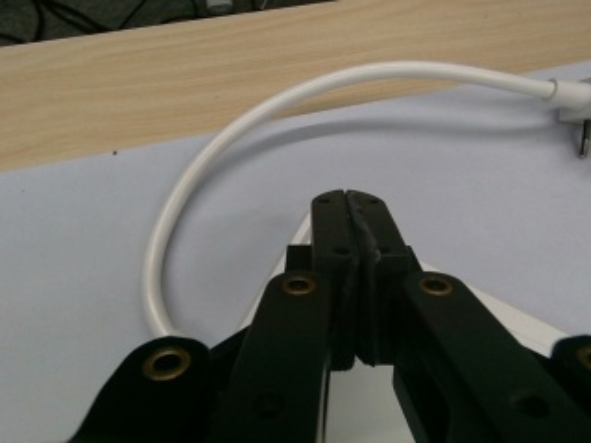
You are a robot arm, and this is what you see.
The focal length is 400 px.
- distance from camera to the point at <181, 331> (millimetres)?
= 141
- Estimate the camera's range to the point at <229, 165>. (Unit: millimetres)
= 177
- How far is the point at <181, 331> located from the point at <229, 165> (millimetres)?
= 73
- Tell which is farther away: the point at <152, 216> or the point at <163, 327>.
= point at <152, 216>
- What depth does the camera see the point at <28, 203> at (millimetres)?
= 166
- depth of the point at <159, 163>
(Unit: millimetres)
= 176
